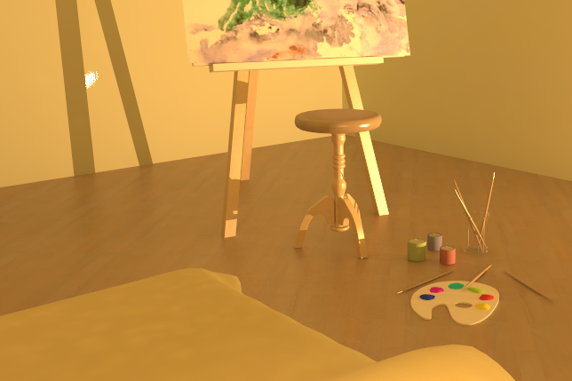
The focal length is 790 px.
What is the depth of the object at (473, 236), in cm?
316.9
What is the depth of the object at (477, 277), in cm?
288.3
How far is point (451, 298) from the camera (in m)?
2.67
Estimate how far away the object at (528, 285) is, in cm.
280.0
